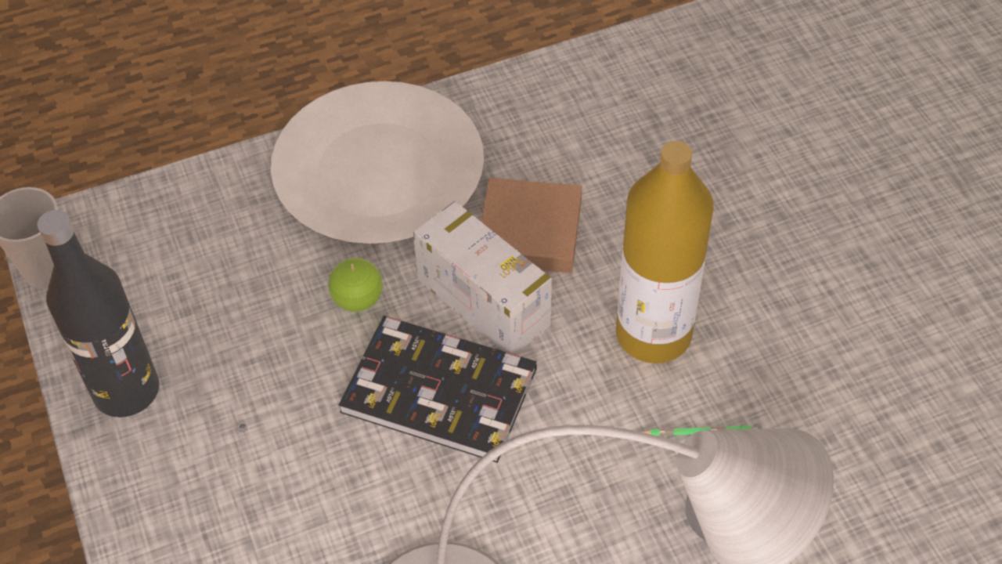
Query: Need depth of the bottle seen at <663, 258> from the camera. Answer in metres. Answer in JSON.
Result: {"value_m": 1.45}
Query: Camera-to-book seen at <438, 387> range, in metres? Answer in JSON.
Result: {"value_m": 1.58}
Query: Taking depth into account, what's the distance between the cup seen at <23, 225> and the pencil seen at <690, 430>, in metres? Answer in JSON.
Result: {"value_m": 0.81}
